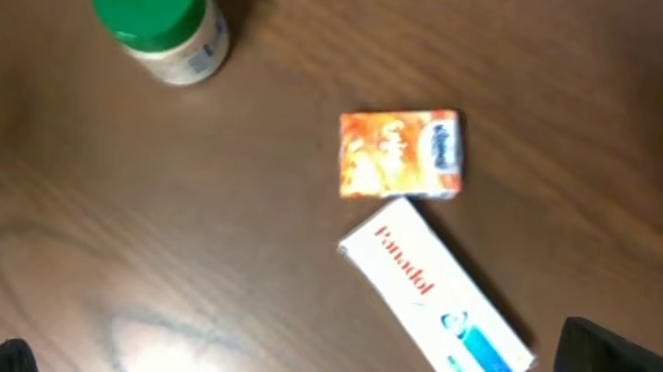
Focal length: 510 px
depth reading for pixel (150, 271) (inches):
13.7
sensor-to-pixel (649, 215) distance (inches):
13.3
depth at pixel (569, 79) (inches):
13.8
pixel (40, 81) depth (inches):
14.6
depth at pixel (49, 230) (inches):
14.0
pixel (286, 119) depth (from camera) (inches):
14.1
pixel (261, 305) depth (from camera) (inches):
13.4
